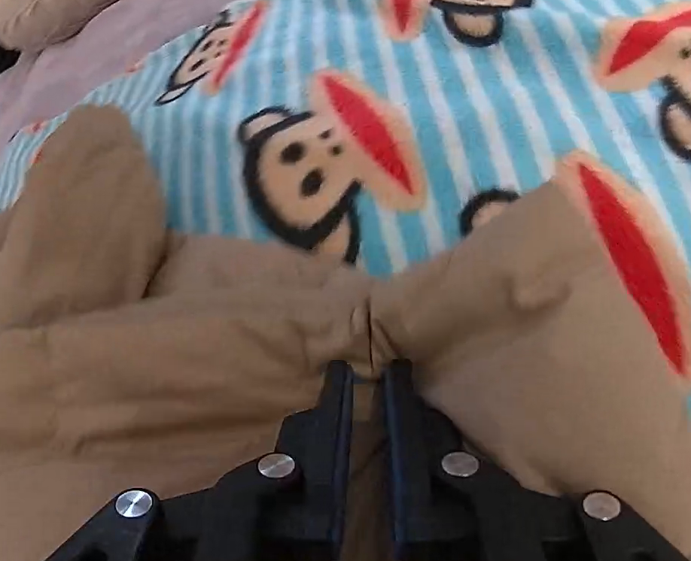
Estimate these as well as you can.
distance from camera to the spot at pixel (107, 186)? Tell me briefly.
From the viewpoint of this photo, the spot at pixel (107, 186) is 16.7 centimetres away.
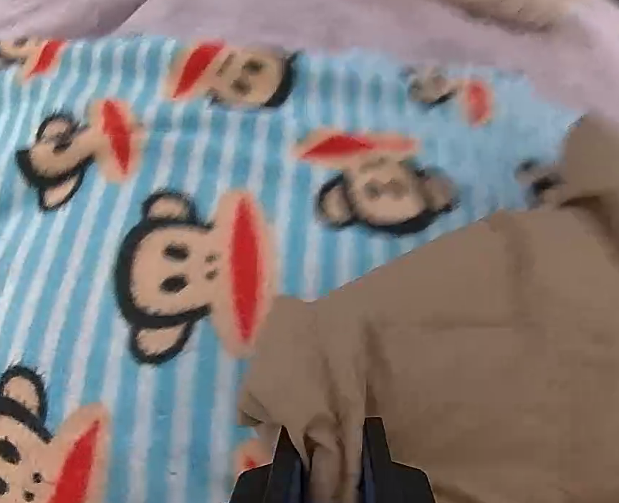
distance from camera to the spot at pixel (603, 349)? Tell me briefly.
From the viewpoint of this photo, the spot at pixel (603, 349) is 14.5 centimetres away.
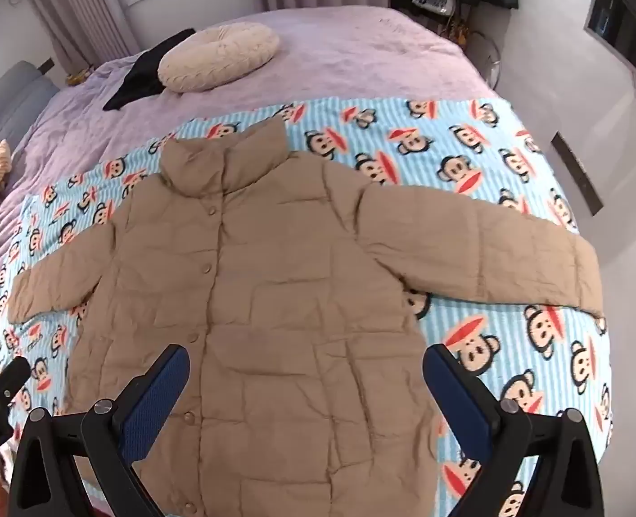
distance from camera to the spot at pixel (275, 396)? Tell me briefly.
From the viewpoint of this photo, the spot at pixel (275, 396) is 27.6 centimetres away.
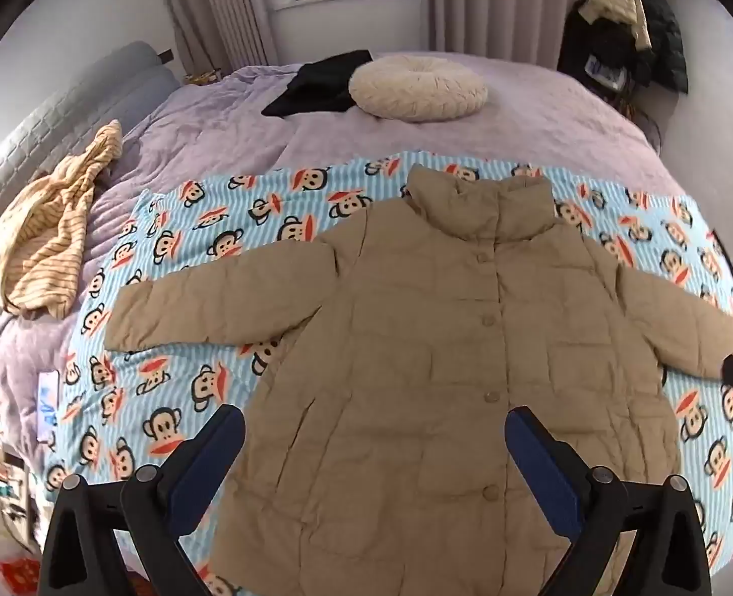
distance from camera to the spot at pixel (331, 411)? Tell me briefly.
From the viewpoint of this photo, the spot at pixel (331, 411) is 32.1 centimetres away.
